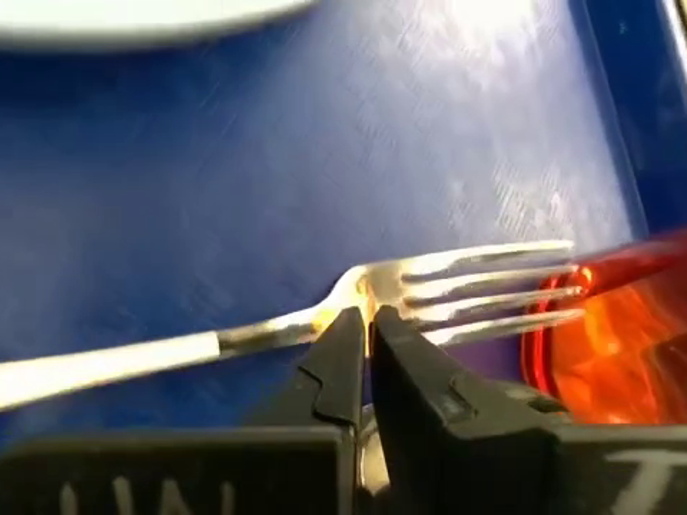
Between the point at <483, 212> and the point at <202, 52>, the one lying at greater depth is the point at <483, 212>.
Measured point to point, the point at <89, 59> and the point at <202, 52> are 2.8 centimetres apart.
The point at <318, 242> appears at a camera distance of 13.4 centimetres.
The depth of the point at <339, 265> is 13.5 centimetres.
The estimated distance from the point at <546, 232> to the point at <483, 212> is 2.9 centimetres.
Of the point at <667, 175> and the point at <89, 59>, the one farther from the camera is the point at <667, 175>.
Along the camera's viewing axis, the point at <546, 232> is 17.0 centimetres out.
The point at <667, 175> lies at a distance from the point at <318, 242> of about 14.4 centimetres.
